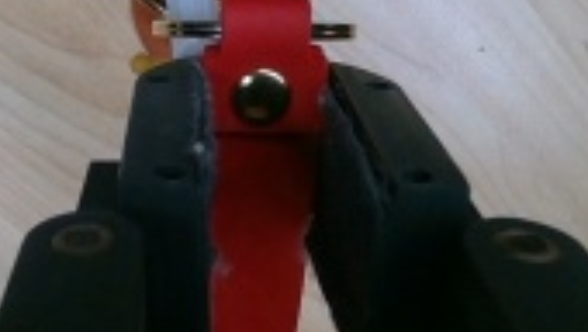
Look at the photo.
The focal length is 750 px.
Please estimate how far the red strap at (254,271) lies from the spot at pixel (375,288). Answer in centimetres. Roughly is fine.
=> About 3 centimetres, straight-line.
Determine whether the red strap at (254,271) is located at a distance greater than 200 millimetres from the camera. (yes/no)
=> no
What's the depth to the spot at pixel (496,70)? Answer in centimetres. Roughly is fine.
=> Depth: 36 centimetres.
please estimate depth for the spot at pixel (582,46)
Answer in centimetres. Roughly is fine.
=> Close to 37 centimetres.
